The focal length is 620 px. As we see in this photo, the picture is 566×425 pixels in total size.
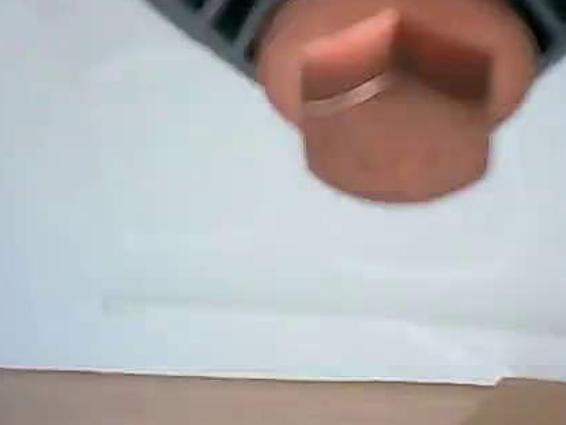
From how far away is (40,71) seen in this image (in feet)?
0.79

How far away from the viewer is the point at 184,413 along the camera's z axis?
27.3 centimetres

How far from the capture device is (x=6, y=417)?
237 millimetres

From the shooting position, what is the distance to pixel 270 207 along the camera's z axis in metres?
0.26

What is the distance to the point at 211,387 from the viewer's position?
28.3 centimetres

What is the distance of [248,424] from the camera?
0.29m

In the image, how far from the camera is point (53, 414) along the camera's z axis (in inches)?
9.69

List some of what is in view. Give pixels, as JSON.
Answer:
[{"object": "bolt", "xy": [396, 86]}]
